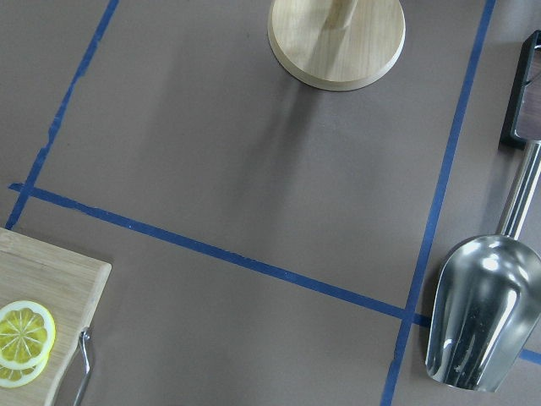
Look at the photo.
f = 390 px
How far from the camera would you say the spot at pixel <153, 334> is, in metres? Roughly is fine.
Looks like 0.37 metres.
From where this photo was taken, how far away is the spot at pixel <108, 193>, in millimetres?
Close to 396 millimetres.
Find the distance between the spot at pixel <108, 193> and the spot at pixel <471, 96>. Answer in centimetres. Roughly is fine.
40 centimetres or so.
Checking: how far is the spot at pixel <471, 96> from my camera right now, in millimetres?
About 424 millimetres from the camera.
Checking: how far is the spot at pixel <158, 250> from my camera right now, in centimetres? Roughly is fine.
39 centimetres from the camera.
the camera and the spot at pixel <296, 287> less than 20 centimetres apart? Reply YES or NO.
NO
